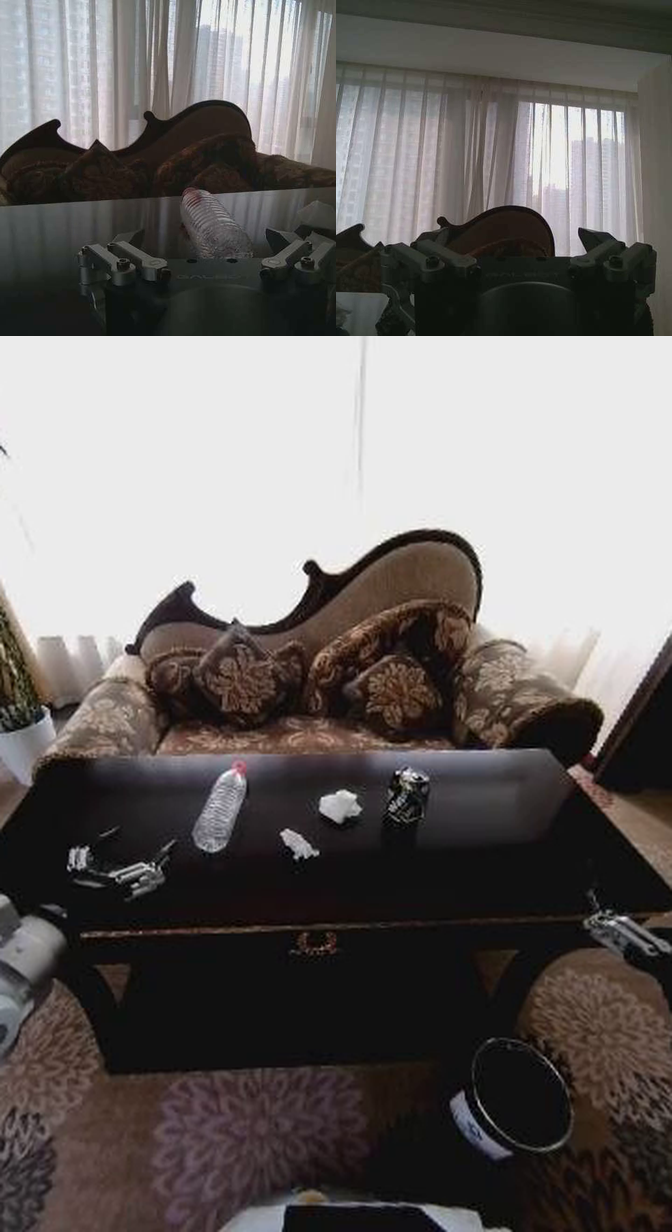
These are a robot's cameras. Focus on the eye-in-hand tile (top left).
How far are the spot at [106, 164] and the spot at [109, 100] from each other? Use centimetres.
98.6 centimetres.
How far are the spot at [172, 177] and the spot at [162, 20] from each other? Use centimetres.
141.8 centimetres.
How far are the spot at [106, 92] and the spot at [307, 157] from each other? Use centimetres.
228.9 centimetres.
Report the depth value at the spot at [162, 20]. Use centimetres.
224.8 centimetres.
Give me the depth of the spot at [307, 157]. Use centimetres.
303.5 centimetres.
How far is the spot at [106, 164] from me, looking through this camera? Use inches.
56.7 inches.
